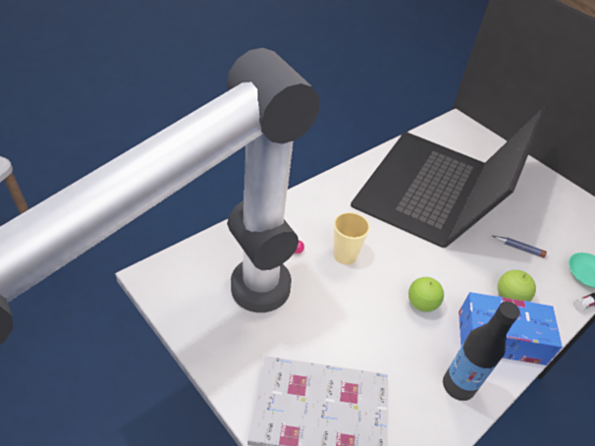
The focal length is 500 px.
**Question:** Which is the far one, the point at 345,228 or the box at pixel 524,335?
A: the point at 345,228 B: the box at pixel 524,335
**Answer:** A: the point at 345,228

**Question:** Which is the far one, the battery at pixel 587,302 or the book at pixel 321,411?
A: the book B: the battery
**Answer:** B: the battery

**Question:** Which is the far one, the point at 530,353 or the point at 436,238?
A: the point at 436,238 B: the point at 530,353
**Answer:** A: the point at 436,238

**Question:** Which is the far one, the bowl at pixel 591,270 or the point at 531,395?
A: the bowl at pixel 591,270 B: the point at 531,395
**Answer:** B: the point at 531,395

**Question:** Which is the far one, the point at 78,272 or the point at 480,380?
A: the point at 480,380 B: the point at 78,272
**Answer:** B: the point at 78,272

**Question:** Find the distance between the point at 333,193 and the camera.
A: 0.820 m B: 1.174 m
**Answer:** B: 1.174 m

